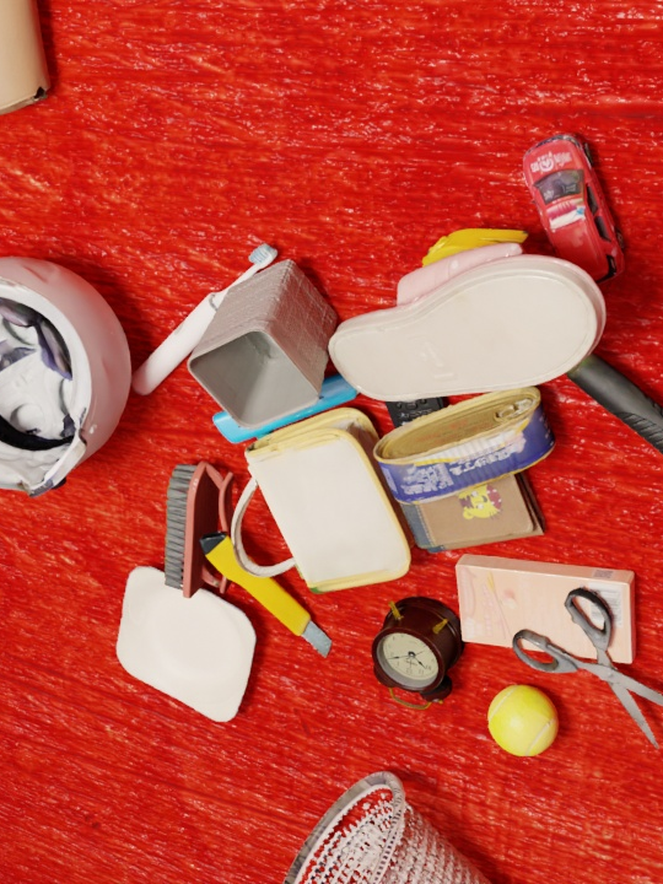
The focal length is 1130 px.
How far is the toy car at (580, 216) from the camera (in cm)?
86.5
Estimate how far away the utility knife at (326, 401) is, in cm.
104.9
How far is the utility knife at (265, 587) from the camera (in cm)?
114.8
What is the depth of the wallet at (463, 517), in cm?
101.2
